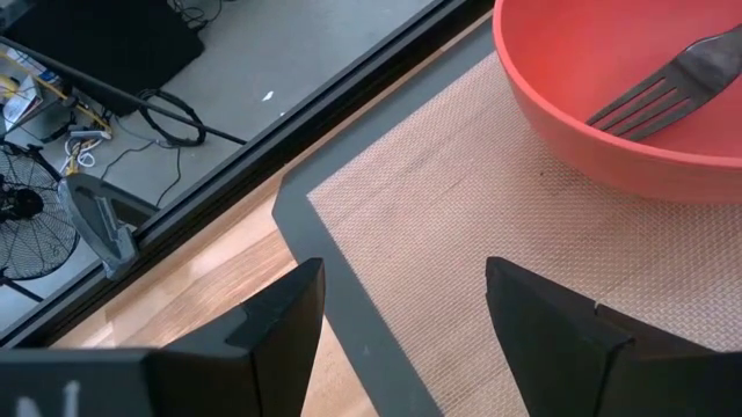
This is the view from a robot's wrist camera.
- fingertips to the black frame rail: 17.8 centimetres
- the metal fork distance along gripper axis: 7.8 centimetres
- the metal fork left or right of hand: right
